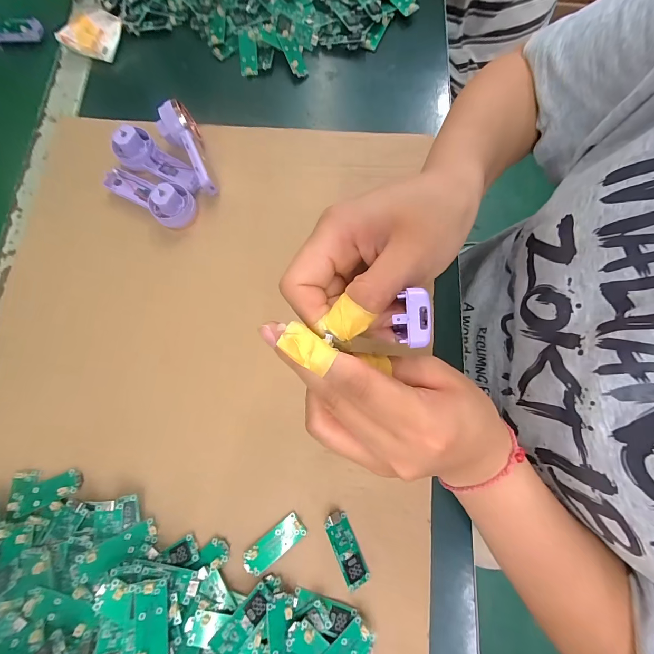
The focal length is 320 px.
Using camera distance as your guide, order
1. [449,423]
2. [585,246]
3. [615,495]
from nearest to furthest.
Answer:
[449,423] < [615,495] < [585,246]

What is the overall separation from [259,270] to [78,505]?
23.4 centimetres

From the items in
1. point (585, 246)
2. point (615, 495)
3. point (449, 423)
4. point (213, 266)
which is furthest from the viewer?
point (213, 266)

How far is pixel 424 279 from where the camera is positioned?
144mm

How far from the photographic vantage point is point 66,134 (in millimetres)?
343

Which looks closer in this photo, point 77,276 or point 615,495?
point 615,495

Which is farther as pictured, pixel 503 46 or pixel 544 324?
pixel 503 46

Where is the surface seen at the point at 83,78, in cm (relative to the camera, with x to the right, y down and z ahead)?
(-27.3, -27.9, 35.5)

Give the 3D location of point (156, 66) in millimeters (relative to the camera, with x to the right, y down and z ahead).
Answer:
(-195, -298, 361)

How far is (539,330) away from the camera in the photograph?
0.22m

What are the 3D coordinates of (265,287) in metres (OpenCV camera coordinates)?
(-0.059, -0.038, 0.303)

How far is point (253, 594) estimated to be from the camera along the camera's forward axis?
0.767ft

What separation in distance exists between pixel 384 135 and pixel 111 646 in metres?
0.46

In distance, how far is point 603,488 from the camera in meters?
0.17

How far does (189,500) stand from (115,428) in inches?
3.56

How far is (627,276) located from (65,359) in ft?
1.41

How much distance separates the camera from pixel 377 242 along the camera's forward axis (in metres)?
0.15

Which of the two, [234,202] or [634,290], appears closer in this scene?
[634,290]

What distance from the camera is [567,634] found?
0.20 meters

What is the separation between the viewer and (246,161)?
321 millimetres

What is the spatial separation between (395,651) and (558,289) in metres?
0.28

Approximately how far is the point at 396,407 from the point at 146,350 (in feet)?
0.85

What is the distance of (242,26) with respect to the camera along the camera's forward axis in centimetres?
35.0
